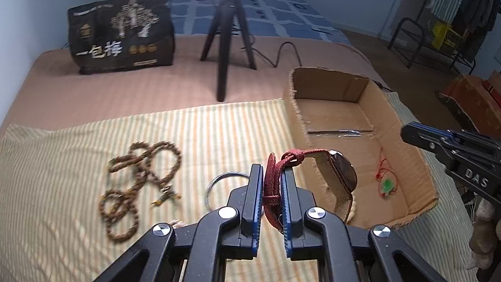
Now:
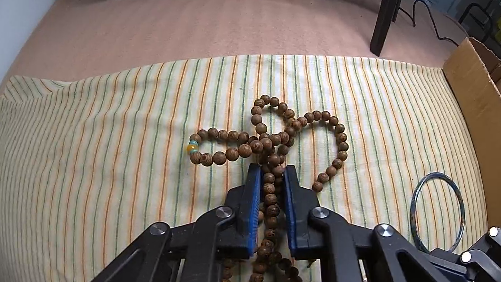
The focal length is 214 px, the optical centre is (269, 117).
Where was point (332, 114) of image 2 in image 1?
[166, 142]
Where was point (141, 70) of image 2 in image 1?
[86, 125]
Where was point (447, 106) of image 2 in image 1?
[271, 127]
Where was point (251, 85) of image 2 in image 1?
[132, 131]
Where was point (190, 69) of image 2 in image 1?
[107, 124]
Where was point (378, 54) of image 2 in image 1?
[221, 99]
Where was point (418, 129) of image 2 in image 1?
[228, 146]
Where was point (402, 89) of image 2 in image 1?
[223, 122]
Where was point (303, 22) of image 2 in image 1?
[171, 88]
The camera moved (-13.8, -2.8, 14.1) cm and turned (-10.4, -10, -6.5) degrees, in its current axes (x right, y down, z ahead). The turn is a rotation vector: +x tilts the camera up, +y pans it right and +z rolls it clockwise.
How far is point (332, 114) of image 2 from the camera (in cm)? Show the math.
In image 1: (166, 142)
Lens distortion: too large to triangulate
Depth by eye ≈ 14.7 cm
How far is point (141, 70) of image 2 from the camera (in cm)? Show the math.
In image 1: (86, 125)
Lens distortion: too large to triangulate
Depth by eye ≈ 14.5 cm
